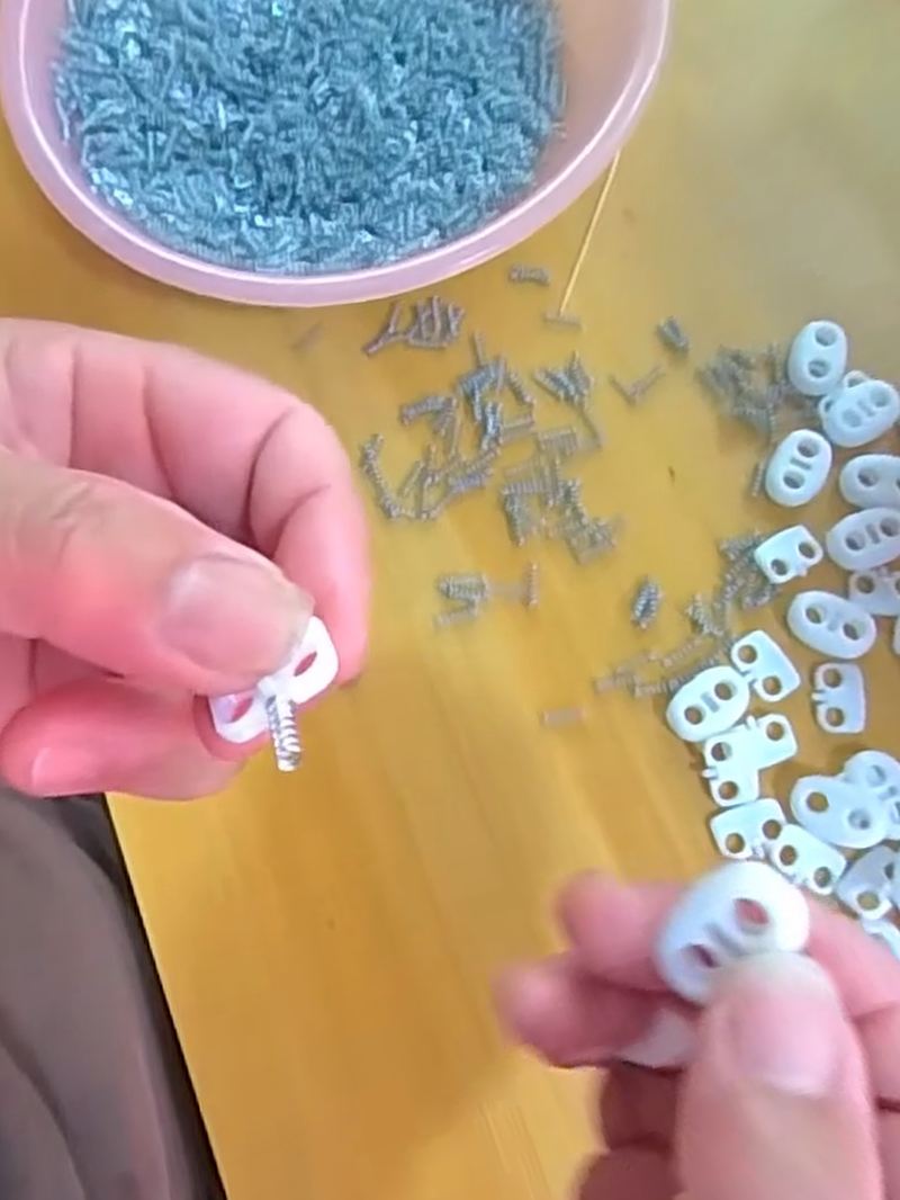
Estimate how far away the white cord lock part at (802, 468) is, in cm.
24.6
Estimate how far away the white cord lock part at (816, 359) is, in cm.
25.4
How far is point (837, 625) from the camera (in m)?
0.232
